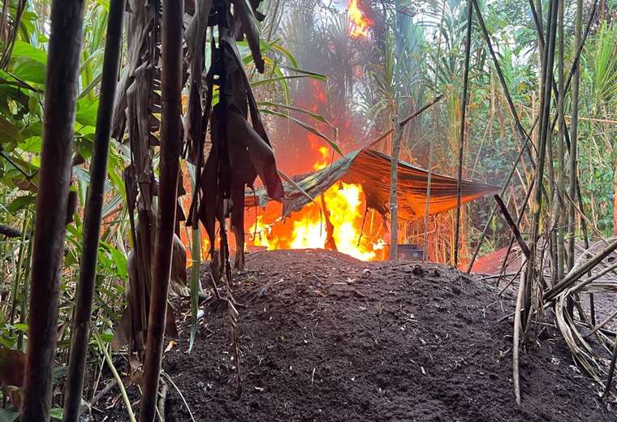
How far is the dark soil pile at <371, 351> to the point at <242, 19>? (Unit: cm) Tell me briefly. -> Around 288 centimeters, point to point.
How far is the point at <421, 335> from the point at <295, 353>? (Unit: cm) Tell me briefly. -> About 113 centimeters.
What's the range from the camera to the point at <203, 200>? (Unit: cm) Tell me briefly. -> About 278 centimeters from the camera.
